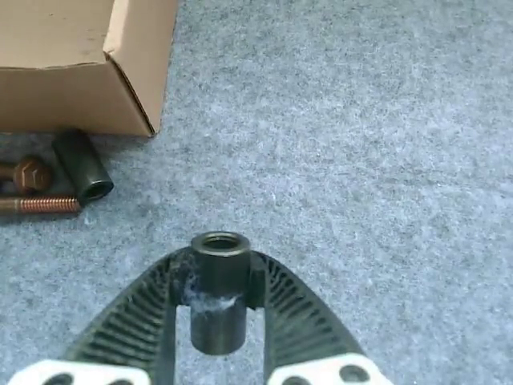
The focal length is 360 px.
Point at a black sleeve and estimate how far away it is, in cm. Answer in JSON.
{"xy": [217, 305], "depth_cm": 10.8}
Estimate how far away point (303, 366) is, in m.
0.076
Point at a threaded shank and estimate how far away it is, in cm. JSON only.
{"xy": [41, 206], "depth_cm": 18.2}
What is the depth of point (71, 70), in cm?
13.9
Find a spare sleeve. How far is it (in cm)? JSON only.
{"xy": [81, 167], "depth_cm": 17.9}
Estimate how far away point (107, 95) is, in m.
0.155
